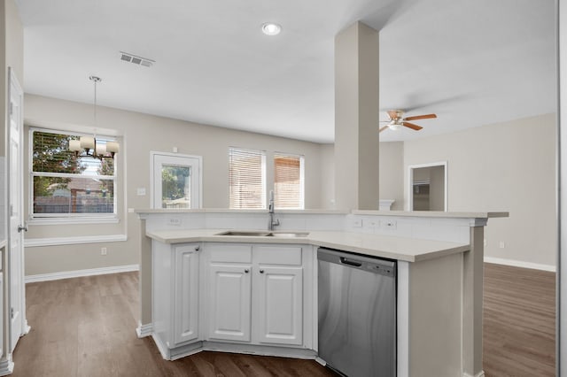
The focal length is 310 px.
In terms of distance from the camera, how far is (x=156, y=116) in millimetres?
5426

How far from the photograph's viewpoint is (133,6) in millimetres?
2463

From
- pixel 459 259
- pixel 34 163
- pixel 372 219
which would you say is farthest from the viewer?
pixel 34 163

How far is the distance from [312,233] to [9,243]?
2.25 meters

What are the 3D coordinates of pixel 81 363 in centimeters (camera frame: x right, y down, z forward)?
(-143, 124, 220)

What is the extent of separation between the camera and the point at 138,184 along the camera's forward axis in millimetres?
5164

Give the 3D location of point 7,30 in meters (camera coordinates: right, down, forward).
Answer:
(-1.94, -1.11, 2.19)

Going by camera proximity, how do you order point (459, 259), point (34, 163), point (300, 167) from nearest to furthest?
point (459, 259)
point (34, 163)
point (300, 167)

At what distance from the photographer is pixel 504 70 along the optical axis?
357cm

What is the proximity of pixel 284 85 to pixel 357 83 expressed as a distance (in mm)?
1581

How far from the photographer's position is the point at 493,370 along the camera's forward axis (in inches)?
84.0

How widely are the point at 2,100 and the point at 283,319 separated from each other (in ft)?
8.14

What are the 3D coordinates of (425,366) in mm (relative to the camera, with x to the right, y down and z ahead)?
(778, 977, 1701)

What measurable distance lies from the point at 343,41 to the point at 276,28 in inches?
24.3

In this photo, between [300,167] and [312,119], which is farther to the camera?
[300,167]

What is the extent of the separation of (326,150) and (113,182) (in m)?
5.07

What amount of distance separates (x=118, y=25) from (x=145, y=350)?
107 inches

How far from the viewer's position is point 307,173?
8.00 meters

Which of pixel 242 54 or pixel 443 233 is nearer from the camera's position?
pixel 443 233

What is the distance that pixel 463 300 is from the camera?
195cm

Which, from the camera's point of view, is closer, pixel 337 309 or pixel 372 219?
pixel 337 309

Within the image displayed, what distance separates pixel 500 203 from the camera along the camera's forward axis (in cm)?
568

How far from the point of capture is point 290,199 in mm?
7754
